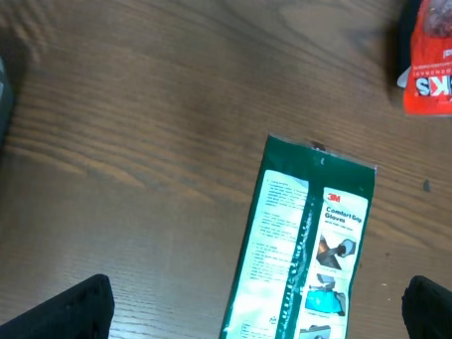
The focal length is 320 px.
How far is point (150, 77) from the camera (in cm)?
35.6
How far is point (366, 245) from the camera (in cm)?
38.6
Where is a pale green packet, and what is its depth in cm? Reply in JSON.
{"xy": [298, 261], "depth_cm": 35.2}
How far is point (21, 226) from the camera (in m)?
0.308
